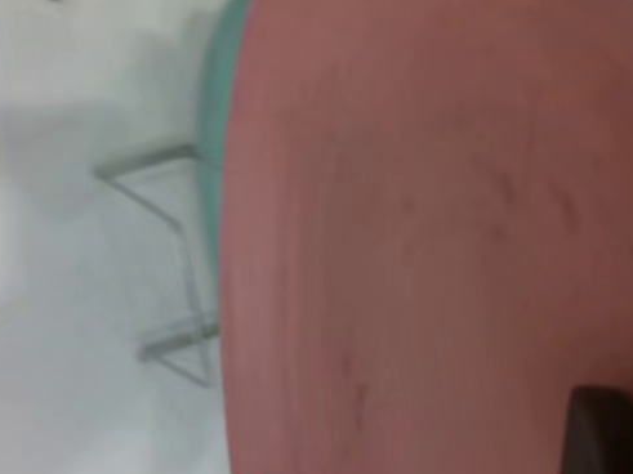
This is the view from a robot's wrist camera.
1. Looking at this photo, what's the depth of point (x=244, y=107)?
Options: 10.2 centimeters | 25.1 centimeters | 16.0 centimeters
25.1 centimeters
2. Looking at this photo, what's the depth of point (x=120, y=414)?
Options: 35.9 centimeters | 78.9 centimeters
35.9 centimeters
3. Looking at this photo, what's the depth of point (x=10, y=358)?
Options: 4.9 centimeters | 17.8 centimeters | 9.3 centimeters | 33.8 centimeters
33.8 centimeters
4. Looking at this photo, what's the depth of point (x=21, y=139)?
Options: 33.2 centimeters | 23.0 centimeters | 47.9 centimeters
33.2 centimeters
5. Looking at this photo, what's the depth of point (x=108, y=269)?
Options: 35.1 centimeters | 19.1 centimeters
35.1 centimeters
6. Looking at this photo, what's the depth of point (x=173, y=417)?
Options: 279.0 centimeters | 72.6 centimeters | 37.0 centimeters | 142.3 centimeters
37.0 centimeters
